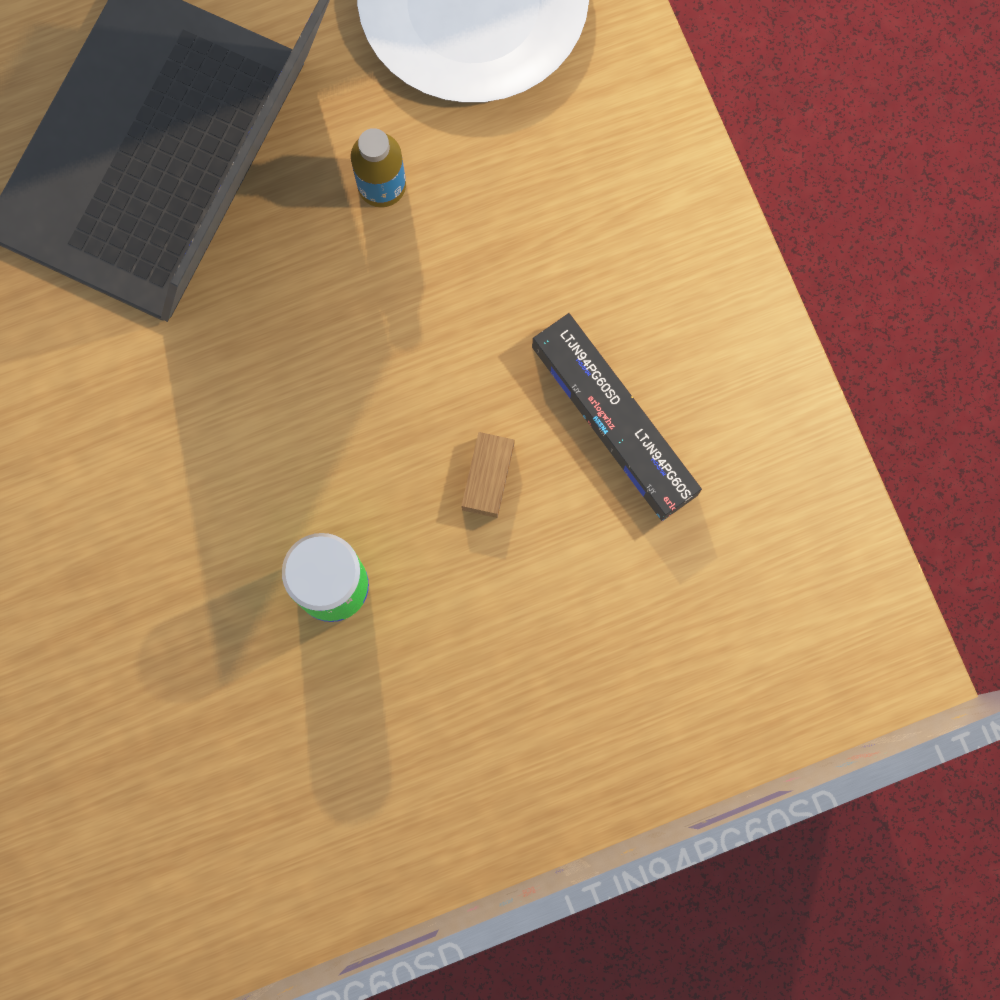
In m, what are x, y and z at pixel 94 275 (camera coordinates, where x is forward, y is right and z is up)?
(1.707, -0.420, 0.233)

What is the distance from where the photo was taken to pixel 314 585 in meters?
1.550

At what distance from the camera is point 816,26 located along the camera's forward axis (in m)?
2.529

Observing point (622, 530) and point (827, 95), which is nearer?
point (622, 530)

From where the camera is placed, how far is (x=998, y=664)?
2.355 meters

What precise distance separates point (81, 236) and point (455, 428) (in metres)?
0.439

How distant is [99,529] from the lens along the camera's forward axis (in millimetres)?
1671

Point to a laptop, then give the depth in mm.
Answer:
[147, 148], 1730 mm

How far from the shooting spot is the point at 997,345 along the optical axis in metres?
2.439

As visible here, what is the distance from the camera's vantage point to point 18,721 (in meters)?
1.637

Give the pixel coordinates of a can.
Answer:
(325, 577)

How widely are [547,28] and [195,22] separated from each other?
37.5 cm

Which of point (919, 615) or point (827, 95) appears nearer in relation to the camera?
point (919, 615)

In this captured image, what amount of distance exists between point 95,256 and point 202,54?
0.810 feet

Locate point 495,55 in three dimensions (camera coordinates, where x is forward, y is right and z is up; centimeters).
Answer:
(175.7, -0.5, 47.4)

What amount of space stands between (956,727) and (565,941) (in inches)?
43.22

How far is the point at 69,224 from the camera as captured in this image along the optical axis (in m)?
1.717

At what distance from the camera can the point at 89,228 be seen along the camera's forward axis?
1.715 meters

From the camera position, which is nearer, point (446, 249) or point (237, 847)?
point (237, 847)
